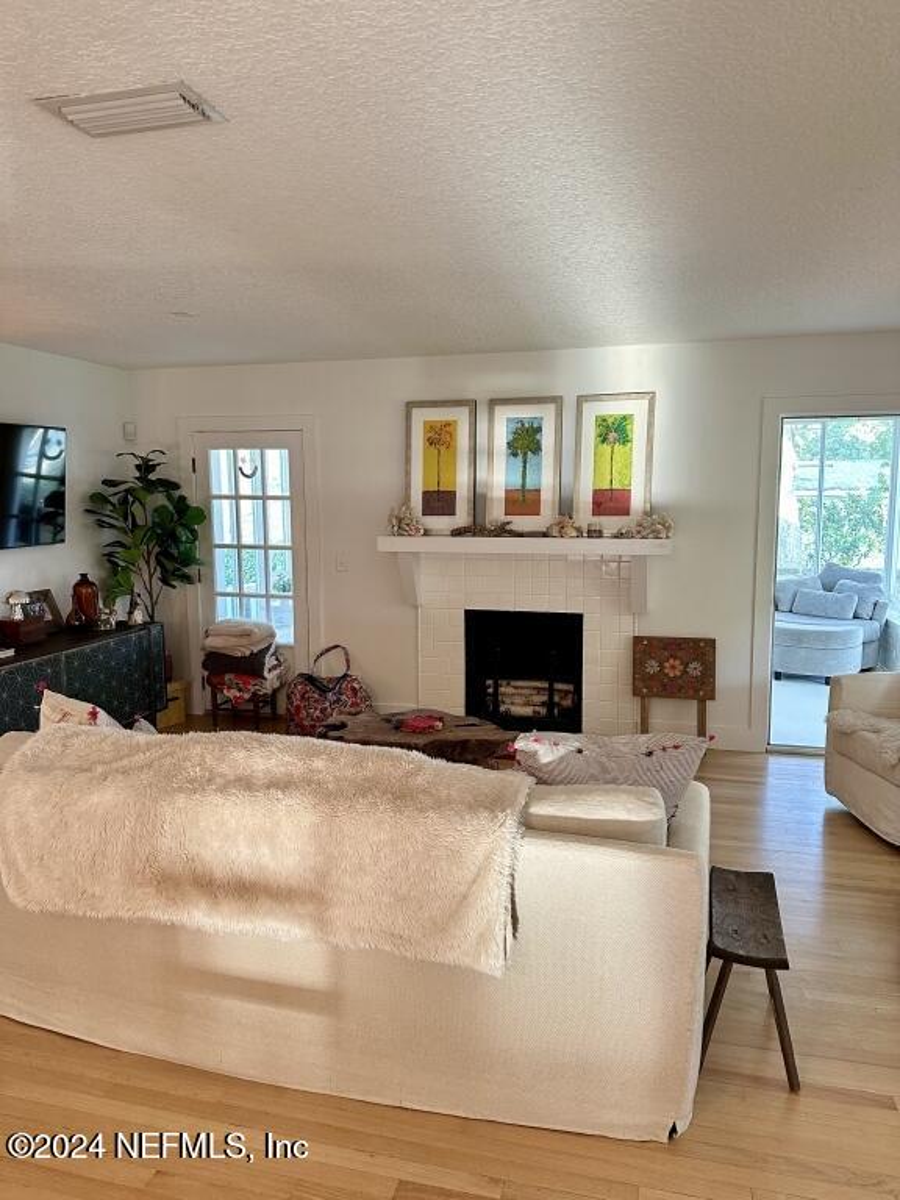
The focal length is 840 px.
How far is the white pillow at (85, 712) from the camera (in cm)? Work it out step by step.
Edges: (39, 728), (123, 728)
True span ≈ 25.1 cm
Span in the image = 123 − 39 = 84 px
Distance = focal length × true span / span in the image = 840 × 25.1 / 84 = 251.0 cm
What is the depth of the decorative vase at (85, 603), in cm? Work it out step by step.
Edges: (86, 573), (86, 626)
True span ≈ 31.3 cm
Span in the image = 626 − 573 = 53 px
Distance = focal length × true span / span in the image = 840 × 31.3 / 53 = 496.1 cm
